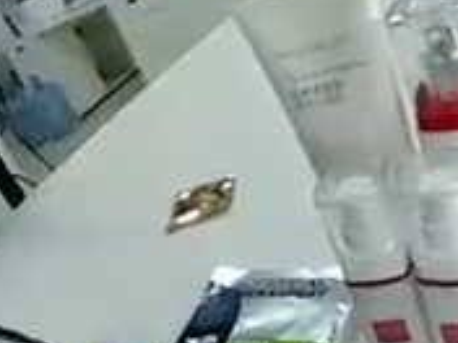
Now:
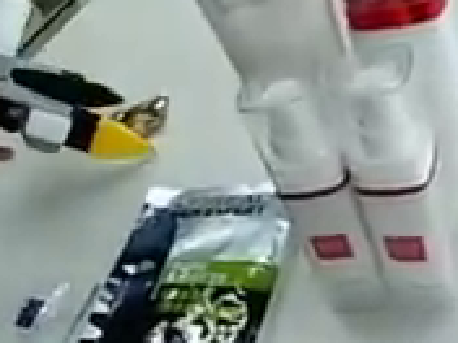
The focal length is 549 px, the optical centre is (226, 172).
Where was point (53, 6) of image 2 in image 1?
[116, 76]
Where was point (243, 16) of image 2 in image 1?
[319, 114]
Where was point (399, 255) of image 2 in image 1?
[454, 341]
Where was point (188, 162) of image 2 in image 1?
[253, 243]
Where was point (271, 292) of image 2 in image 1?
out of view
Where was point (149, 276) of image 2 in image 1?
out of view
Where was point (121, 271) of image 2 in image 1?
out of view
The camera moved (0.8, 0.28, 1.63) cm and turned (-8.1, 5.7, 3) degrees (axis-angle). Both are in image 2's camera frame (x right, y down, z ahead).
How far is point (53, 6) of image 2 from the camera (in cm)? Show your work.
Match in image 1: (116, 76)
Lens distortion: too large to triangulate
Depth by eye ≈ 364.6 cm
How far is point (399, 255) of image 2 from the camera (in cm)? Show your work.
Match in image 1: (454, 341)
Lens distortion: too large to triangulate
Depth by eye ≈ 19.7 cm
